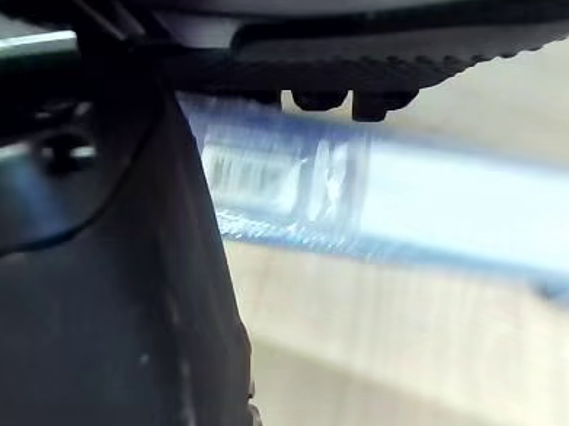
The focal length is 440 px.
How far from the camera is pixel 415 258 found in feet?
0.30

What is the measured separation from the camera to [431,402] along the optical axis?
0.991 feet

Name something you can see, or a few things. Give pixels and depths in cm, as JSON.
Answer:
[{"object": "light blue folder", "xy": [507, 217], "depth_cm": 8.9}]

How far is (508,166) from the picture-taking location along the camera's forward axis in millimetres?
90

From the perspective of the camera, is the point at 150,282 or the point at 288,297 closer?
the point at 150,282

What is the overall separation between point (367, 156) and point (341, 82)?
2.3 cm

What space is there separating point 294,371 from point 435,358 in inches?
4.19

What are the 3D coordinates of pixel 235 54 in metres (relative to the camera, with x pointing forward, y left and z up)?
(0.060, 0.007, 0.022)

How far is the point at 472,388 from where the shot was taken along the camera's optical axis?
31.6 centimetres

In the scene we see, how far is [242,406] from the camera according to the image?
0.07m

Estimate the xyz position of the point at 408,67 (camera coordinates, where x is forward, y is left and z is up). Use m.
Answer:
(0.065, -0.018, 0.021)

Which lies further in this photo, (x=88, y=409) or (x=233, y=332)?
(x=233, y=332)

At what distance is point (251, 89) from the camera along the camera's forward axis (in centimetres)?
7.9

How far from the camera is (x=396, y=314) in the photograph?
326 mm

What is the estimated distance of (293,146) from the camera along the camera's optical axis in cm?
9.1

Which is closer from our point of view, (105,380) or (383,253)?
(105,380)

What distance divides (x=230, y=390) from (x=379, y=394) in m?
0.26

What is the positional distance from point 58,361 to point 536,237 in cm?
8.6
